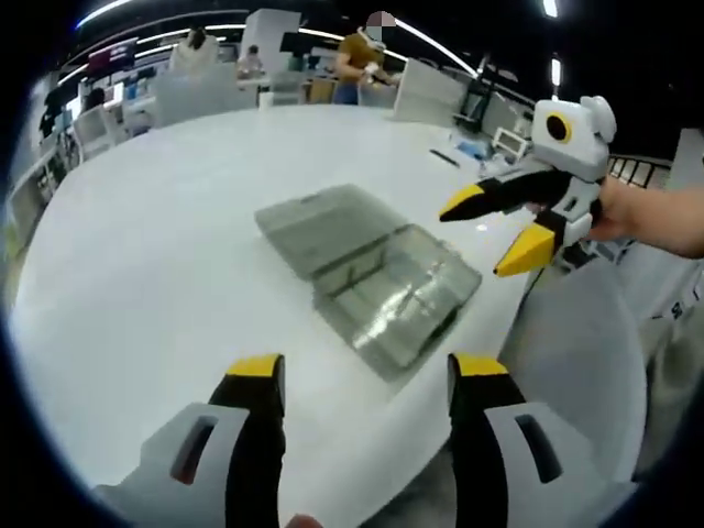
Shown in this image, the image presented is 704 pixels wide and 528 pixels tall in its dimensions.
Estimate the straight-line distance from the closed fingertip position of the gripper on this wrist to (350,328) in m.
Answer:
0.069

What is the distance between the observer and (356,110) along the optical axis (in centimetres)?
111.3

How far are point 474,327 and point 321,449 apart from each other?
0.220 metres

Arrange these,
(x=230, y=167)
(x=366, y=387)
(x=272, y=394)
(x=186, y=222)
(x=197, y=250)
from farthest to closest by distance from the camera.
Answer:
1. (x=230, y=167)
2. (x=186, y=222)
3. (x=197, y=250)
4. (x=366, y=387)
5. (x=272, y=394)

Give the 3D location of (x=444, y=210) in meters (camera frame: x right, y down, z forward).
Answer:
(0.075, -0.041, 0.200)

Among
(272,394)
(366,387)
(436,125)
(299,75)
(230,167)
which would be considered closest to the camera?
(272,394)

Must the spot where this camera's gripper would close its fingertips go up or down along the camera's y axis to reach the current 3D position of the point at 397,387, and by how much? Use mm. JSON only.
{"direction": "down", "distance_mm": 71}

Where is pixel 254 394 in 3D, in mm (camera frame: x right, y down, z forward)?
(-39, 51, 68)

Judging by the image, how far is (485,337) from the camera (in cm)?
24.9

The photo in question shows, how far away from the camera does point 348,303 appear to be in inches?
9.70

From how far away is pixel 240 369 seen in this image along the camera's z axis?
0.082 metres

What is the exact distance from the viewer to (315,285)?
0.204m

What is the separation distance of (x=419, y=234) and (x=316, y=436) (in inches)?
9.95

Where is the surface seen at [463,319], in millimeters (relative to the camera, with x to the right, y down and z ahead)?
(126, 79, 263)

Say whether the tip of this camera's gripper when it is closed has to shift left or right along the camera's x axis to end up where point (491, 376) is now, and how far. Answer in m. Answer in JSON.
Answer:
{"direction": "right", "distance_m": 0.056}

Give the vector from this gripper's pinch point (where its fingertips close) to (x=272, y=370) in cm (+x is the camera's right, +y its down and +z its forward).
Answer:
(-3.6, -0.2, -3.9)

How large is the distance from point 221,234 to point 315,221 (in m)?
0.131

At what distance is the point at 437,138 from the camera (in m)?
1.006

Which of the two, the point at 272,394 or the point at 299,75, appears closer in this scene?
the point at 272,394

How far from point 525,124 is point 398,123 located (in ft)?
15.048

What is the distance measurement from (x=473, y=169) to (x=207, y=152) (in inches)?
33.61

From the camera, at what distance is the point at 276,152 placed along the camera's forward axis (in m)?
0.487

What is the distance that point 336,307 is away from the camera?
19.1cm

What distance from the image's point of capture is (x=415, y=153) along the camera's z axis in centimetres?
69.2

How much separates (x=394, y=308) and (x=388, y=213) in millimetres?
135

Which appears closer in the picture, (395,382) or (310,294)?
(395,382)

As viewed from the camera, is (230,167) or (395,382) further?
(230,167)
